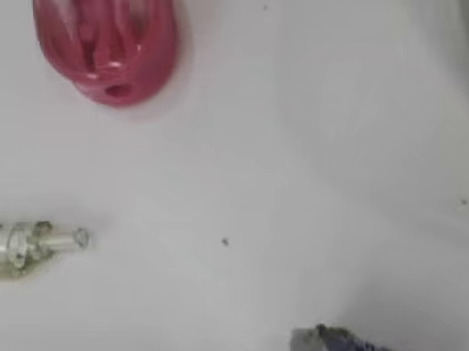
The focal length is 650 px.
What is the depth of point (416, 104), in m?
0.181
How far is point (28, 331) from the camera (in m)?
0.188
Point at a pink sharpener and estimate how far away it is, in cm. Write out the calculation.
Pixel: (106, 29)
Edges: (40, 42), (177, 42)
Apparent span = 177 - 40 = 137 px
Actual span ≈ 3.7 cm
Depth = focal length * actual span / apparent span = 650 * 3.7 / 137 = 17.6 cm
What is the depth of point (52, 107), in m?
0.196
